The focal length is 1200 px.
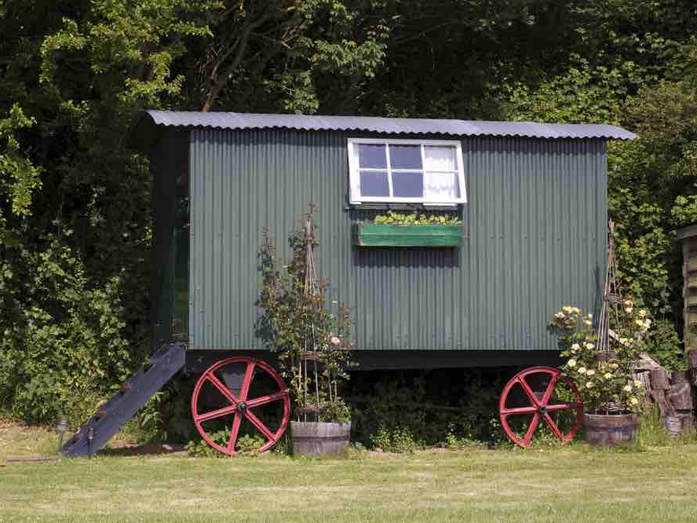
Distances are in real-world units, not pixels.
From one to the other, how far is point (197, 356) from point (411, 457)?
2948mm

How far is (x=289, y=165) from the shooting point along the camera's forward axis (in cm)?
1495

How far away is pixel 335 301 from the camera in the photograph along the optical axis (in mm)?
14882

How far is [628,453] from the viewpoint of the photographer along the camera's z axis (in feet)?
48.0

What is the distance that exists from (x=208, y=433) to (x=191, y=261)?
9.24ft

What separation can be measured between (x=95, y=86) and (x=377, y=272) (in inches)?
221

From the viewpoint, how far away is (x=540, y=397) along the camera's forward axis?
1608 cm

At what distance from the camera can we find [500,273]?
1547 cm

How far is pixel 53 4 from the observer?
18.2 m

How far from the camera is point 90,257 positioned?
62.0 feet

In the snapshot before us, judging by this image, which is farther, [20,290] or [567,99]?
[567,99]

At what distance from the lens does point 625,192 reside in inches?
739

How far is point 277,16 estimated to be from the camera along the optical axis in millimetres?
21144

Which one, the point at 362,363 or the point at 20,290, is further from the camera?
the point at 20,290

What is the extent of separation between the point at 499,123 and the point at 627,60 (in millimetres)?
9763

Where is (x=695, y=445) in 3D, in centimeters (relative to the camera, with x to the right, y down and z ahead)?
(450, 238, 1559)

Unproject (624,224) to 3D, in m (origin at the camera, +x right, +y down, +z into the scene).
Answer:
(4.25, -0.56, 18.55)

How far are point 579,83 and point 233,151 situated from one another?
35.0 ft

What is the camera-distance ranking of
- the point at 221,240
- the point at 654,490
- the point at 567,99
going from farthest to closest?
the point at 567,99 > the point at 221,240 > the point at 654,490

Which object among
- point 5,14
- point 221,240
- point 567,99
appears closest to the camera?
point 221,240

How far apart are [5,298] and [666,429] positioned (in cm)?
984

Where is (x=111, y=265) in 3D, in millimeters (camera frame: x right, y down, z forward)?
(-3663, 67, 18539)
